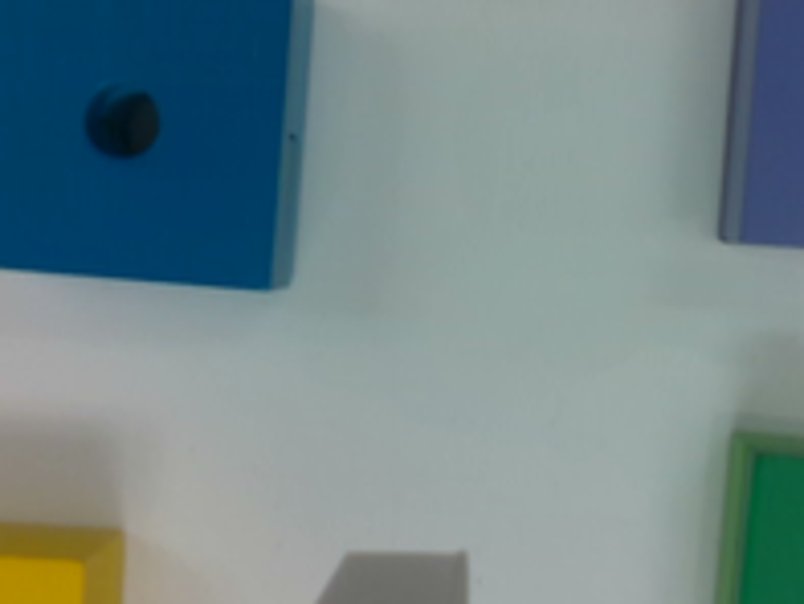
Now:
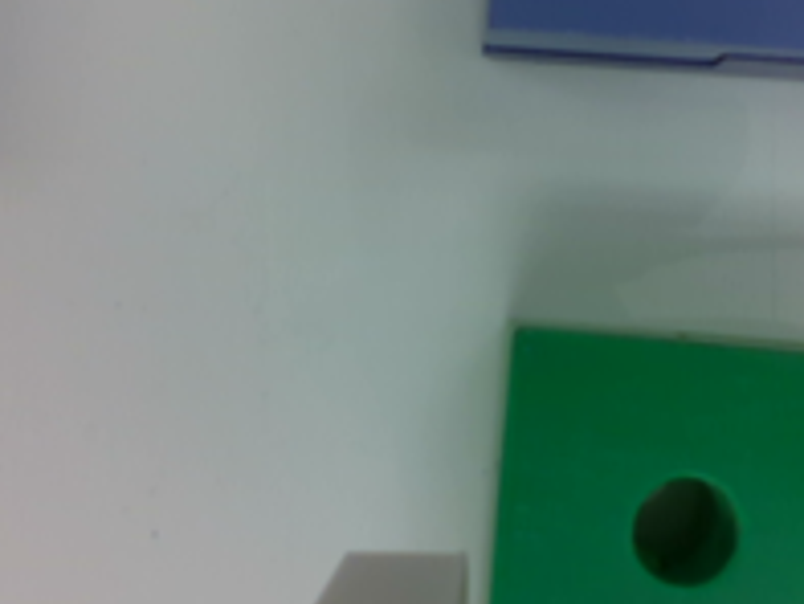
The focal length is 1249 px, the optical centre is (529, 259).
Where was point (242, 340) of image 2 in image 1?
[540, 443]
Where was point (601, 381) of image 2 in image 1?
out of view
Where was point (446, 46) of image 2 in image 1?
[690, 230]
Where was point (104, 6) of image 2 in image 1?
[445, 203]
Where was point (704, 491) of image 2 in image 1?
out of view
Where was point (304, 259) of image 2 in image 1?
[584, 384]
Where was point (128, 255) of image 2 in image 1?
[461, 381]
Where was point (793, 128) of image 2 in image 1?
out of view
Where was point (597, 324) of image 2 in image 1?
[798, 434]
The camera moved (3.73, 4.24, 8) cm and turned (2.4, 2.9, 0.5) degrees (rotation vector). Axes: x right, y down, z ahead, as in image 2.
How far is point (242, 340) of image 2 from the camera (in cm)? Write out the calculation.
Same point in image 1: (540, 443)
Lens distortion: small
With the camera's turn undone = (540, 443) rotated by (-2.4, -2.9, -0.5) degrees = (478, 497)
Disparity in x = 478 - 242 = 236 px
Pixels from centre = 478 - 529 = -51 px
Depth = (focal length * move right - pixels from centre * move ahead) / disparity = (1249 * 3.73 - (-51) * 8) / 236 = (4658.77 - (-408)) / 236 = 5066.77 / 236 = 21.5 cm
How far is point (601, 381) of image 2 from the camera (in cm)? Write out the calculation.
Same point in image 1: out of view, so can't triangulate
Estimated depth ~ 18.7 cm
